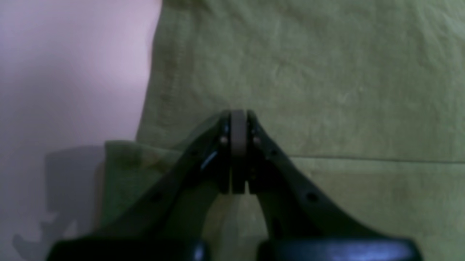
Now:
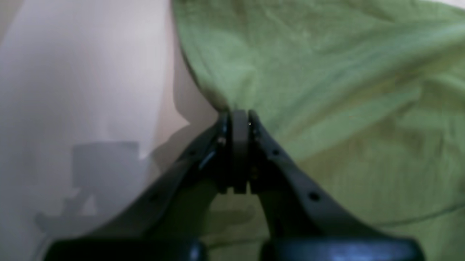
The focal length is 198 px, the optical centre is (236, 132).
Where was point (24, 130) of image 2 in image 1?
out of view
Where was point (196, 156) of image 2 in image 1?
on the gripper
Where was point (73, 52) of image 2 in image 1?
out of view
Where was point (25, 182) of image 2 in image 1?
out of view
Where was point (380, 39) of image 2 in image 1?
out of view
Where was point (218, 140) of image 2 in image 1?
on the gripper
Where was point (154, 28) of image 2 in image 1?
out of view
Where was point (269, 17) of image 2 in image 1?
out of view
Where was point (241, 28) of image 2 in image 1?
out of view
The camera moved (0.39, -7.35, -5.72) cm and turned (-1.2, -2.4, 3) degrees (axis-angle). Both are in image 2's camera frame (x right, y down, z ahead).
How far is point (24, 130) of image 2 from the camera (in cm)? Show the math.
Match in image 1: out of view, so can't triangulate
Depth by eye ≈ 16.1 cm
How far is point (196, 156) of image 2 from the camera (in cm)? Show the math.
Match in image 1: it moves with the camera, so can't triangulate
Depth by eye ≈ 8.3 cm
